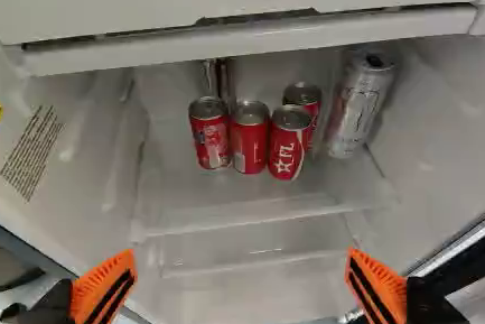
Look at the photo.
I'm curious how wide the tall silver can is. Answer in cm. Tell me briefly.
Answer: The tall silver can: about 6.2 cm.
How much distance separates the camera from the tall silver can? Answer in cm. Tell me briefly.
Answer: It's about 36.4 cm away.
